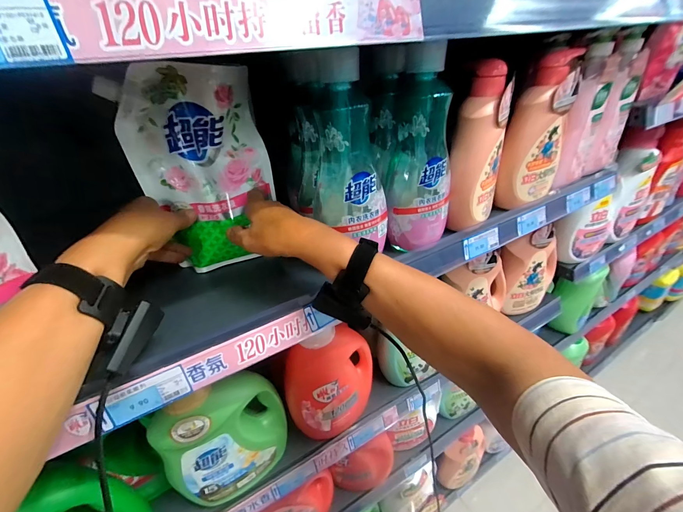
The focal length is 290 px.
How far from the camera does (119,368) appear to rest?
26.1 centimetres

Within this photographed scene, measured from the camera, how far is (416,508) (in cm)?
98.5

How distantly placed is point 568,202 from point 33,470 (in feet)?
2.596

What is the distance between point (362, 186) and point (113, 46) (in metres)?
0.241

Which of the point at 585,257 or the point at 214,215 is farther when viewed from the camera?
the point at 585,257

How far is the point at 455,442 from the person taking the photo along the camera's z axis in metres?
0.961

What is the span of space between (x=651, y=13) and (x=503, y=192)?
30.4 cm

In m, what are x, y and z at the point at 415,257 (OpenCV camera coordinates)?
(0.109, 0.003, 0.435)

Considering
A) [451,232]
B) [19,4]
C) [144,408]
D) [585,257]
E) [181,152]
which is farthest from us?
[585,257]

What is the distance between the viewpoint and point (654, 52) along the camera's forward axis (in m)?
0.567

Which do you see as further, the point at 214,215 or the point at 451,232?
the point at 451,232

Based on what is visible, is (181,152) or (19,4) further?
(181,152)

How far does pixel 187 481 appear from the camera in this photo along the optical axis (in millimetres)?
436

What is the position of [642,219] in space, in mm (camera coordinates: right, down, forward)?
(964, -116, 943)

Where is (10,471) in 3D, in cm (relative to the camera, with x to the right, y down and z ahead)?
(-18.3, 12.0, 16.3)

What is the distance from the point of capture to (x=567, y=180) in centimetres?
57.6

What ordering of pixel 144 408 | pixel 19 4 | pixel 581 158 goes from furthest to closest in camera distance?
pixel 581 158, pixel 144 408, pixel 19 4

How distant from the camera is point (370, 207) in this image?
1.209ft

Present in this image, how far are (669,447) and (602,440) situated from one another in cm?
3.0

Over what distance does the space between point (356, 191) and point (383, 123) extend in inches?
5.24

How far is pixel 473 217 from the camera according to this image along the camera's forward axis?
45.1 cm

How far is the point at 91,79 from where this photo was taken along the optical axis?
30.5 cm

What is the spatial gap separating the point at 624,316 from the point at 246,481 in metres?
1.773
